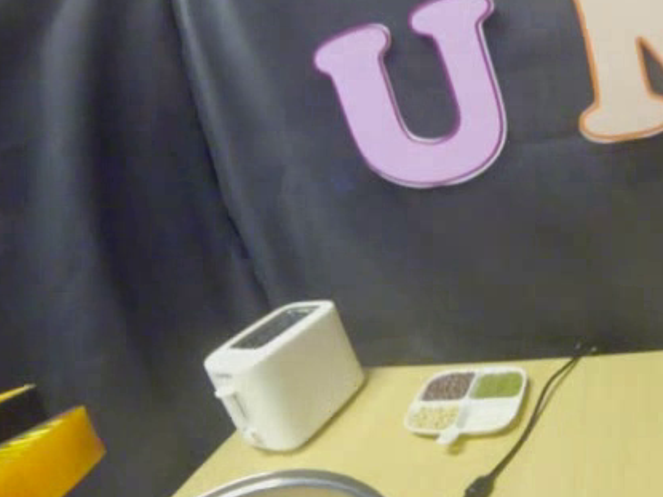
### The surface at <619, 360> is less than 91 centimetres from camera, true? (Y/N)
Y

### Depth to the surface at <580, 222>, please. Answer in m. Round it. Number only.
0.61

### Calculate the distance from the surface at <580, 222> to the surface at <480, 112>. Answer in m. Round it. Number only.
0.21

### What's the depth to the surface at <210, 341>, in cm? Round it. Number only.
83

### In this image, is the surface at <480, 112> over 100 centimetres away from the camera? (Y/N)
N

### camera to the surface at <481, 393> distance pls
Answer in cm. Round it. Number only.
63

